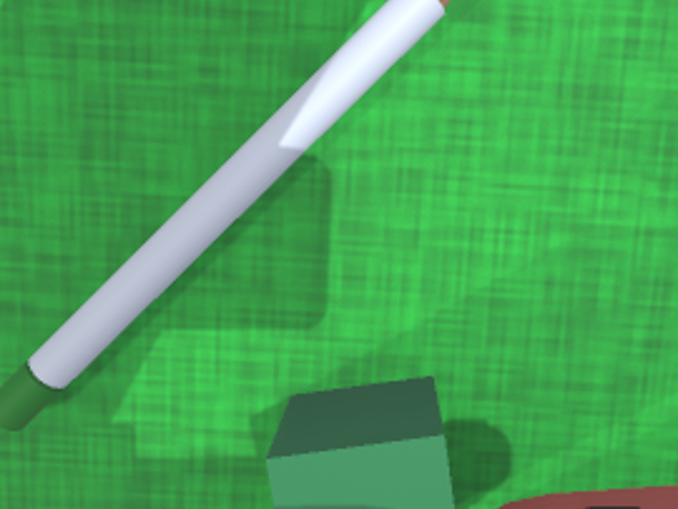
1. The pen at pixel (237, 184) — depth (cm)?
roughly 13.1cm
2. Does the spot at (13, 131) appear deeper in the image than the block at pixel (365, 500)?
yes
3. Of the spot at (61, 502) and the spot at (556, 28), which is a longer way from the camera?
the spot at (61, 502)
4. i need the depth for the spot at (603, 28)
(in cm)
roughly 13.0cm
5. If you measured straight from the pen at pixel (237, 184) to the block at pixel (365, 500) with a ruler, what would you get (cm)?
roughly 6.1cm
